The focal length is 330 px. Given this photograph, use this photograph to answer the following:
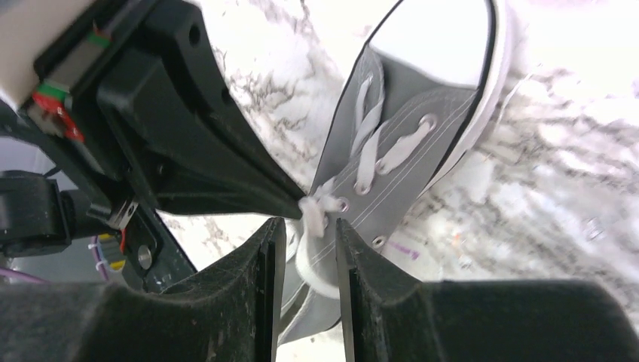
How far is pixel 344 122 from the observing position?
0.697 ft

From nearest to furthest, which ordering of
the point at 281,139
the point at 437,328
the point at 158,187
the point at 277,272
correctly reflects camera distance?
the point at 437,328 → the point at 277,272 → the point at 158,187 → the point at 281,139

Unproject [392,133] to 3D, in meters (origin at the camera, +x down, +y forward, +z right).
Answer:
(-0.027, 0.176, 0.038)

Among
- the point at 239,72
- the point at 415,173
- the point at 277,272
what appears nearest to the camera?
the point at 277,272

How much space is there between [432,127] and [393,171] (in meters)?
0.031

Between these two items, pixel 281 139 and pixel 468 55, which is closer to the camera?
pixel 468 55

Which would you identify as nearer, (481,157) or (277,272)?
(277,272)

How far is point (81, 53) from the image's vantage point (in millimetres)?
101

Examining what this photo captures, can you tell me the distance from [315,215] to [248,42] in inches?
7.76

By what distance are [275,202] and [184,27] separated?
0.303 feet

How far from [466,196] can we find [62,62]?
0.207m

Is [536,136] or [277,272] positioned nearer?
[277,272]

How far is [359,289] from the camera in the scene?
0.069m

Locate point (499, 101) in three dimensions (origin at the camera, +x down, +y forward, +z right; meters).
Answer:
(-0.048, 0.192, 0.106)

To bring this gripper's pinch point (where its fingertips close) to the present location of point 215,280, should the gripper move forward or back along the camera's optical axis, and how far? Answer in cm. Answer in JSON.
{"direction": "back", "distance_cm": 7.1}

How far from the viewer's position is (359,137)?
18.4 centimetres

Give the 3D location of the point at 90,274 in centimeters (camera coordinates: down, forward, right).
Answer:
(14.4, 50.8, -36.3)

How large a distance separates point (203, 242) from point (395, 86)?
273 mm

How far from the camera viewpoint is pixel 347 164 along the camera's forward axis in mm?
194

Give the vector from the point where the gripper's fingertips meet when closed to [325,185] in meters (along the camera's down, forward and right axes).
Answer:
(-0.017, 0.039, 0.007)

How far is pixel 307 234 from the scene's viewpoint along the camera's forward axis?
0.188 metres

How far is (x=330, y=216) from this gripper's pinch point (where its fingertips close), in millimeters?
39

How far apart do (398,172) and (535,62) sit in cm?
9.9

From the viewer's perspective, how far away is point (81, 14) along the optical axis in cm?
10.4

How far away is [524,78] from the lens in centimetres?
18.4

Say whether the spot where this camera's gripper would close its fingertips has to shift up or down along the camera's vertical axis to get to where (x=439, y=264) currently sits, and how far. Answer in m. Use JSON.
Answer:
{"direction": "down", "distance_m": 0.035}

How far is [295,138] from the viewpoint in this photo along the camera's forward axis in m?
0.277
